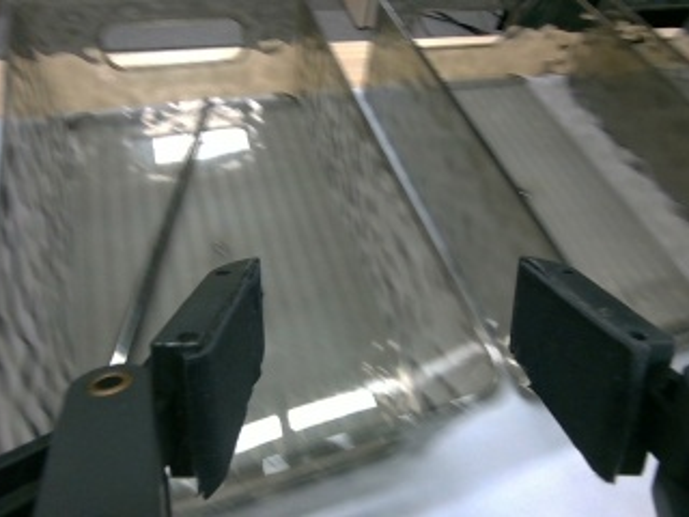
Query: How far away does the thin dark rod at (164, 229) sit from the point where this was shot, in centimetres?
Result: I'd say 26 centimetres.
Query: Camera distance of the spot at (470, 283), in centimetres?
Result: I'd say 26 centimetres.
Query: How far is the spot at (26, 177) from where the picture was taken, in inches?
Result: Depth: 8 inches.
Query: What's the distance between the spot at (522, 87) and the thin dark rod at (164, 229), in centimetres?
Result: About 31 centimetres apart.
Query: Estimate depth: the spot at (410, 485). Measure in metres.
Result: I'd estimate 0.20 metres.
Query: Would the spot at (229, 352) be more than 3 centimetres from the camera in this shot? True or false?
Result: true
